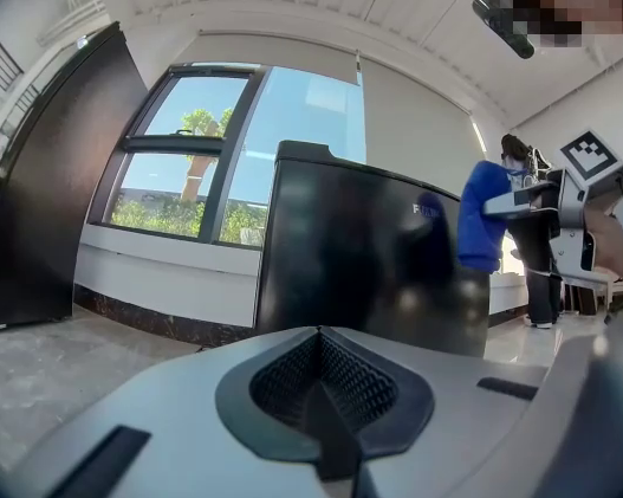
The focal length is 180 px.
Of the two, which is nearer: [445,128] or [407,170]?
[407,170]

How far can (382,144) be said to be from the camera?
1145mm

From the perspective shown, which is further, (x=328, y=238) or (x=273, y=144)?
(x=273, y=144)

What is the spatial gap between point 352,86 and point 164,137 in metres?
1.597

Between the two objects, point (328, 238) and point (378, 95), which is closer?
point (328, 238)

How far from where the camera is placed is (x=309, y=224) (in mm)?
192

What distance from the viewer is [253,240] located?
0.995 m

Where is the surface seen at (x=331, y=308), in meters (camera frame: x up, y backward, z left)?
(-0.063, -0.185, -0.021)

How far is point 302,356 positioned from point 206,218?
98.8cm

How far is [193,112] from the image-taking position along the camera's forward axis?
1.000 m

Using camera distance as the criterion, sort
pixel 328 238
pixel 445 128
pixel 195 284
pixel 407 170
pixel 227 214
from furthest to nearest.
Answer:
pixel 445 128 → pixel 407 170 → pixel 227 214 → pixel 195 284 → pixel 328 238

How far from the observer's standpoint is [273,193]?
195 mm

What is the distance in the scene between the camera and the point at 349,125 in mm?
1211

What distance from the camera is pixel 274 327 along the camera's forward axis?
0.569ft

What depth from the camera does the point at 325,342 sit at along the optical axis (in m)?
0.101

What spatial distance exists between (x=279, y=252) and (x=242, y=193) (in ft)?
3.165

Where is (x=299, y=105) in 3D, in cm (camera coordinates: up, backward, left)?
(110.8, -115.2, 9.9)

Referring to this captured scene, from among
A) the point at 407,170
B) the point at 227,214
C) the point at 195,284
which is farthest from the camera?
the point at 407,170

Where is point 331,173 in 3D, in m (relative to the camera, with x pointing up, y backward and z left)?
(0.091, -0.202, -0.024)

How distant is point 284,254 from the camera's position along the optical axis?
18.4cm

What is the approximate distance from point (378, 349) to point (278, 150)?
22.4 cm

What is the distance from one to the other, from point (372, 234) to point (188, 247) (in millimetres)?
675

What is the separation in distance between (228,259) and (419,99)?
2.249 meters
